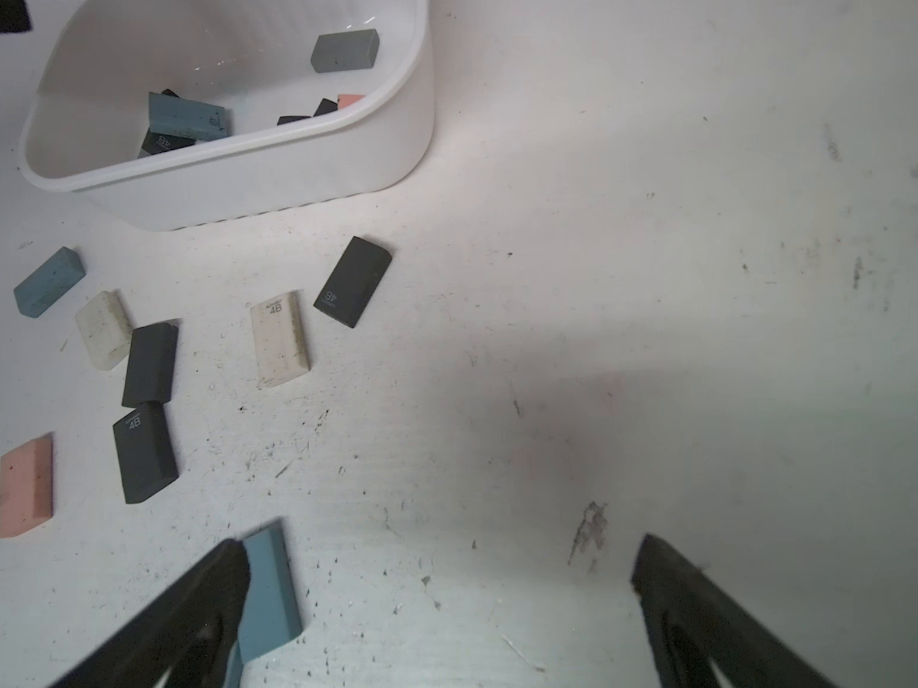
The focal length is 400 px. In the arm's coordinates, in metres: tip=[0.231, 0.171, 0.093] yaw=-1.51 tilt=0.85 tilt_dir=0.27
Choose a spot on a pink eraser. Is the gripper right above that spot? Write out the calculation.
Pink eraser: at (25, 465)
Going straight down, the gripper lands at: (484, 530)
Gap right in the picture ≈ -0.264 m
Gap up in the picture ≈ 0.025 m
Picture right, in the arm's axes = (cos(yaw), sin(yaw)) = (cos(-1.51), sin(-1.51)) = (0.061, -0.998)
Picture up, in the arm's axes = (-sin(yaw), cos(yaw)) = (0.998, 0.061)
Move = gap right · picture right + gap up · picture up = -0.264 · (0.061, -0.998) + 0.025 · (0.998, 0.061) = (0.009, 0.265) m
Target = tip + move = (0.231, 0.171) + (0.009, 0.265) = (0.240, 0.436) m
Length of the move = √(0.009² + 0.265²) = 0.265 m
Lined up (within 0.02 m)? 0.265 ≥ 0.02, so no
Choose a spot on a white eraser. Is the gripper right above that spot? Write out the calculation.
White eraser: at (277, 327)
Going straight down, the gripper lands at: (484, 530)
Gap right in the picture ≈ -0.110 m
Gap up in the picture ≈ 0.093 m
Picture right, in the arm's axes = (cos(yaw), sin(yaw)) = (cos(-1.51), sin(-1.51)) = (0.061, -0.998)
Picture up, in the arm's axes = (-sin(yaw), cos(yaw)) = (0.998, 0.061)
Move = gap right · picture right + gap up · picture up = -0.110 · (0.061, -0.998) + 0.093 · (0.998, 0.061) = (0.086, 0.115) m
Target = tip + move = (0.231, 0.171) + (0.086, 0.115) = (0.317, 0.286) m
Length of the move = √(0.086² + 0.115²) = 0.144 m
Lined up (within 0.02 m)? 0.144 ≥ 0.02, so no
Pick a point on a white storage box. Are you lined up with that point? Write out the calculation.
White storage box: at (218, 42)
Going straight down, the gripper lands at: (484, 530)
Gap right in the picture ≈ -0.191 m
Gap up in the picture ≈ 0.315 m
Picture right, in the arm's axes = (cos(yaw), sin(yaw)) = (cos(-1.51), sin(-1.51)) = (0.061, -0.998)
Picture up, in the arm's axes = (-sin(yaw), cos(yaw)) = (0.998, 0.061)
Move = gap right · picture right + gap up · picture up = -0.191 · (0.061, -0.998) + 0.315 · (0.998, 0.061) = (0.303, 0.210) m
Target = tip + move = (0.231, 0.171) + (0.303, 0.210) = (0.534, 0.381) m
Length of the move = √(0.303² + 0.210²) = 0.369 m
Lined up (within 0.02 m)? 0.369 ≥ 0.02, so no
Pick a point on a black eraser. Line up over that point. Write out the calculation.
Black eraser: at (363, 263)
Going straight down, the gripper lands at: (484, 530)
Gap right in the picture ≈ -0.062 m
Gap up in the picture ≈ 0.125 m
Picture right, in the arm's axes = (cos(yaw), sin(yaw)) = (cos(-1.51), sin(-1.51)) = (0.061, -0.998)
Picture up, in the arm's axes = (-sin(yaw), cos(yaw)) = (0.998, 0.061)
Move = gap right · picture right + gap up · picture up = -0.062 · (0.061, -0.998) + 0.125 · (0.998, 0.061) = (0.121, 0.070) m
Target = tip + move = (0.231, 0.171) + (0.121, 0.070) = (0.352, 0.241) m
Length of the move = √(0.121² + 0.070²) = 0.140 m
Already lined up (within 0.02 m)? 0.140 ≥ 0.02, so no
